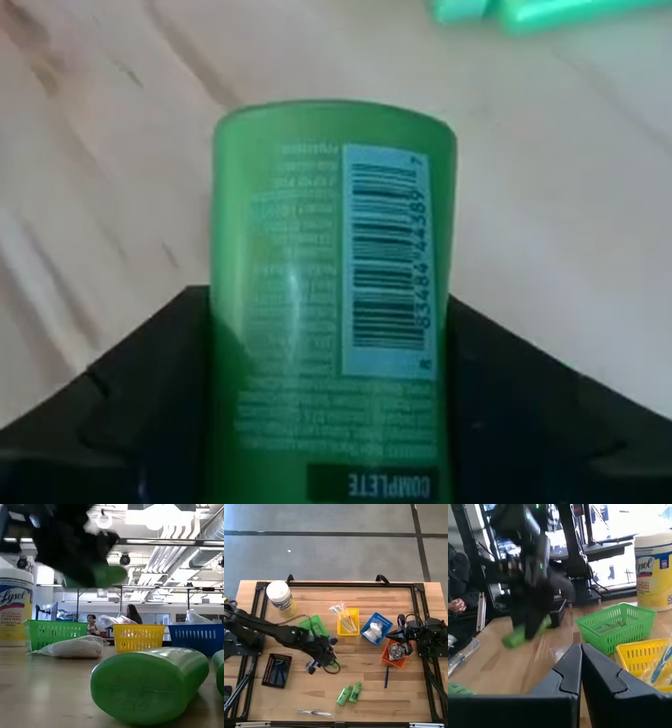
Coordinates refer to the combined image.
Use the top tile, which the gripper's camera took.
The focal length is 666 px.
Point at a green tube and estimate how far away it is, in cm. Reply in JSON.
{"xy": [331, 281], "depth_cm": 8.1}
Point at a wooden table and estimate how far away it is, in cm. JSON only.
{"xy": [109, 150], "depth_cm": 22.7}
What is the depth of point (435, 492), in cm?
7.7
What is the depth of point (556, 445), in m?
0.062
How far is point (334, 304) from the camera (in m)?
0.080
